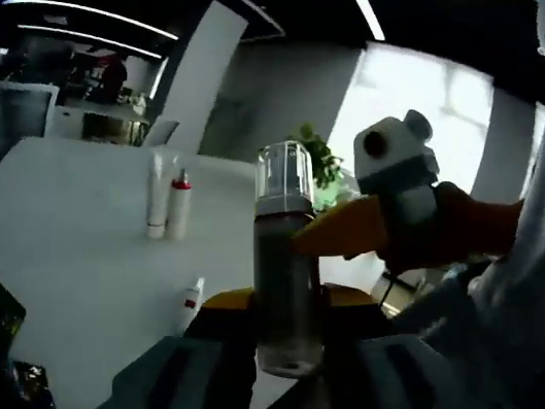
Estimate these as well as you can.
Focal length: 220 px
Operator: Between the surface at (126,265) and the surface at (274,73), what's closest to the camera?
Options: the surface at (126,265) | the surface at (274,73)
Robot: the surface at (126,265)
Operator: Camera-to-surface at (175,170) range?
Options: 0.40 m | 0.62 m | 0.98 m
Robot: 0.40 m
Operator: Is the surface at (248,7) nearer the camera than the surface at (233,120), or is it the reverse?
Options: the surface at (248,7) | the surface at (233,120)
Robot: the surface at (248,7)
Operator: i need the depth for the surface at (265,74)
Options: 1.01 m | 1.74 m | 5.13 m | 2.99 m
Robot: 2.99 m
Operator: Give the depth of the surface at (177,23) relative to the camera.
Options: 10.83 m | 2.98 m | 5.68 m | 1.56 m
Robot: 2.98 m
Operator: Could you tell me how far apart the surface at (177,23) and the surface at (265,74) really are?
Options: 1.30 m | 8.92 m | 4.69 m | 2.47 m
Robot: 2.47 m
